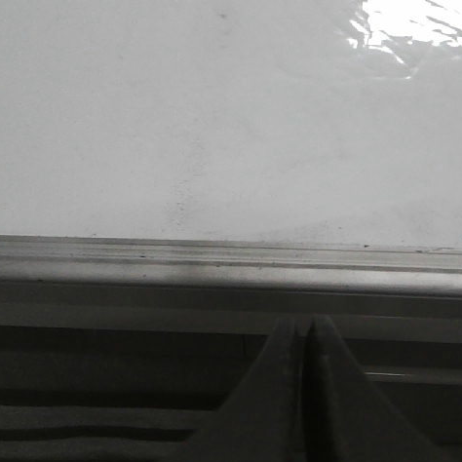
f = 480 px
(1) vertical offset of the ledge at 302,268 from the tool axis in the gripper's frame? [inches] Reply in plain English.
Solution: The gripper's vertical error to the ledge at 302,268, expressed in its own frame, is 0.9 in down.
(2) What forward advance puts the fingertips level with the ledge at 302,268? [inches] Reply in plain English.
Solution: Along the tool axis, the ledge at 302,268 sits beyond the tool tip by 3.6 in.
